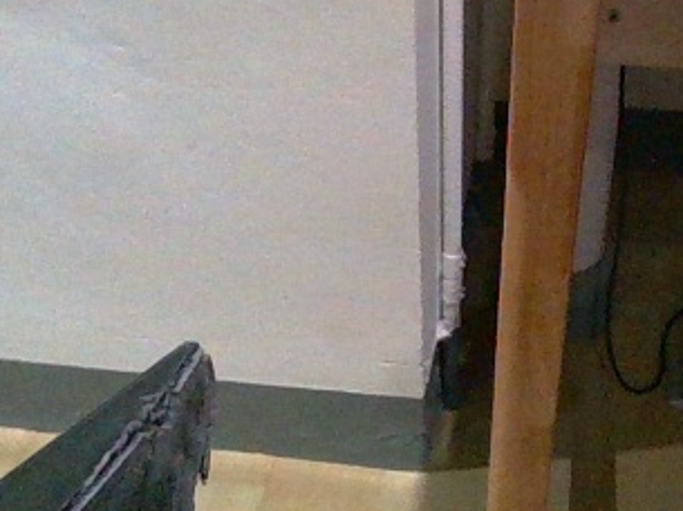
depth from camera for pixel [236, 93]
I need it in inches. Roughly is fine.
31 inches

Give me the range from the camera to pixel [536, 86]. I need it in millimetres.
408 millimetres

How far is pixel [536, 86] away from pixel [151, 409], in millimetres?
348 millimetres

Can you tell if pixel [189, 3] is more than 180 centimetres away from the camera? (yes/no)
No

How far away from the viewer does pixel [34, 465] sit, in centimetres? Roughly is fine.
8 centimetres

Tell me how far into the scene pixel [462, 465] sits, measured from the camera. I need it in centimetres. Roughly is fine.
104 centimetres

